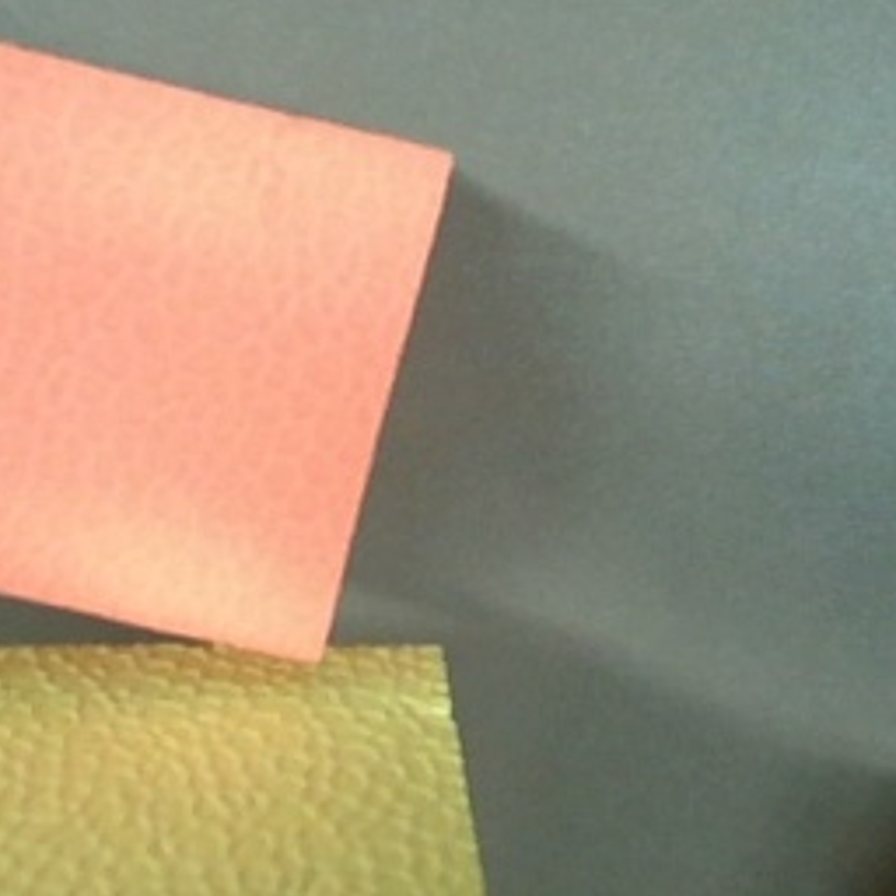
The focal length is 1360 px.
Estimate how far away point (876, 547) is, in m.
0.215
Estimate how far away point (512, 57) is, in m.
0.196
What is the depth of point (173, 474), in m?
0.151
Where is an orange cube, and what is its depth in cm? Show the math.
Pixel: (138, 288)
Edges: (56, 602), (176, 87)
Span in pixels = √((176 - 56)² + (602 - 87)²) = 529 px
Actual span ≈ 5.8 cm
Distance from the camera = focal length · actual span / span in pixels = 1360 · 5.8 / 529 = 14.9 cm
